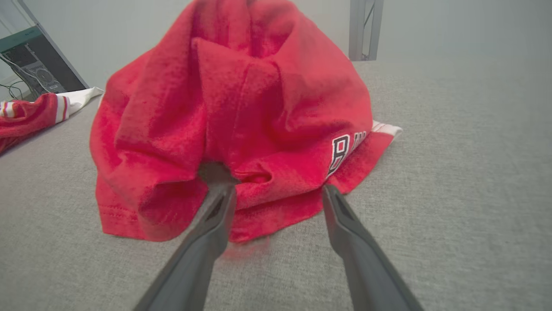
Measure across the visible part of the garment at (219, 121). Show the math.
True size: about 19.3 cm
Edges: (93, 121), (373, 121)
Size in the image = 373 - 93 = 280 px
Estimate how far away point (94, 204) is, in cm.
16.6
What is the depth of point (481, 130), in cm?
15.0
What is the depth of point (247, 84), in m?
0.096
